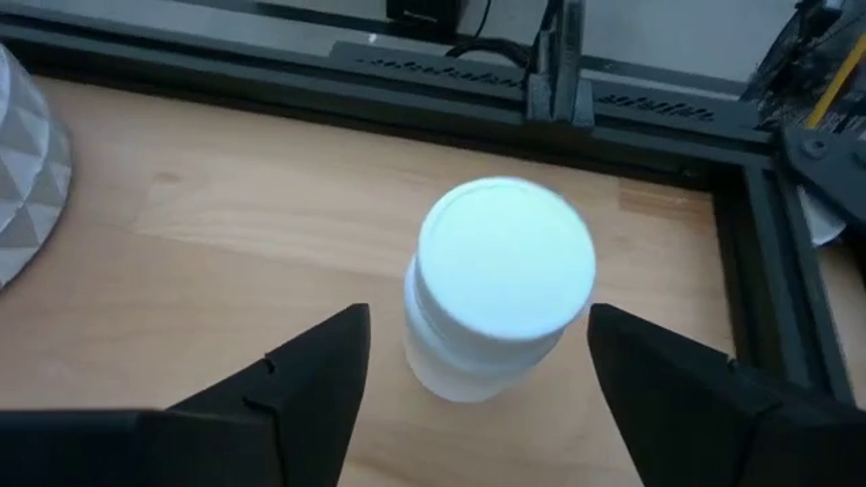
What is the two-direction offset between the gripper axis and the upright white pill bottle at (499, 287), in cm?
Answer: 0.1 centimeters right and 2.0 centimeters up.
